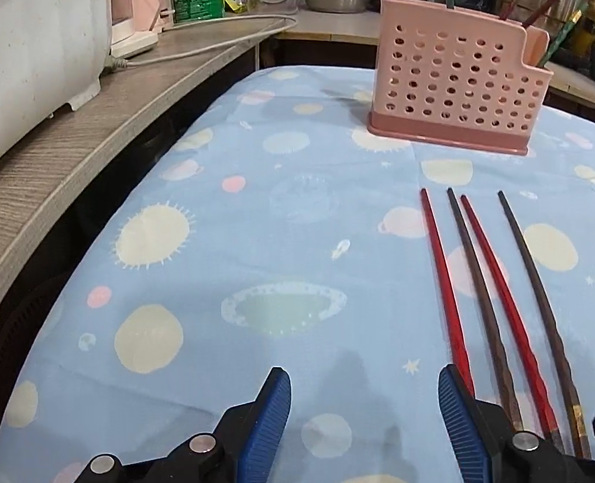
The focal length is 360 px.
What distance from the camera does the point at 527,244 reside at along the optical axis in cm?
23.9

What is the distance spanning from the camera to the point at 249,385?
0.585ft

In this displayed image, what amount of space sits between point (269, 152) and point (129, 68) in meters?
0.268

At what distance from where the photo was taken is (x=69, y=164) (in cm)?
23.6

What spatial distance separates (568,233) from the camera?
0.246 metres

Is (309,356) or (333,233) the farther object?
(333,233)

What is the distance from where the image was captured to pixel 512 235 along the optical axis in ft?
0.807

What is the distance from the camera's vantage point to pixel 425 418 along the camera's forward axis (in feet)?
0.516

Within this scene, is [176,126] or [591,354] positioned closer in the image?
[591,354]

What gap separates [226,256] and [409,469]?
0.174m

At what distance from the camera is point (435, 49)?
11.25 inches

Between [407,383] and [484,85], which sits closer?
[407,383]

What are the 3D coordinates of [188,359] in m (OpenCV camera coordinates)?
(-0.064, 0.065, 0.190)

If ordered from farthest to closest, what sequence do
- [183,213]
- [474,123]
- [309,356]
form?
[474,123] > [183,213] > [309,356]

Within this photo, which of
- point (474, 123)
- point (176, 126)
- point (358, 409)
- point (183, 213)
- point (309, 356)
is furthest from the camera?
point (176, 126)

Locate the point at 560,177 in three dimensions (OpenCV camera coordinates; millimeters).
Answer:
(277, -78, 308)

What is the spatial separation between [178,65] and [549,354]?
0.470m

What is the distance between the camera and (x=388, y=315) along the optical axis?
0.204 m

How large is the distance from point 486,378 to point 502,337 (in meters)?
0.032

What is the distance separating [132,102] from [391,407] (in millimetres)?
340

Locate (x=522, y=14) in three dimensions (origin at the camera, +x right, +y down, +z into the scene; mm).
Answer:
(500, -575, 617)

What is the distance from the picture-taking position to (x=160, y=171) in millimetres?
326

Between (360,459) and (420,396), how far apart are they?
0.047 meters
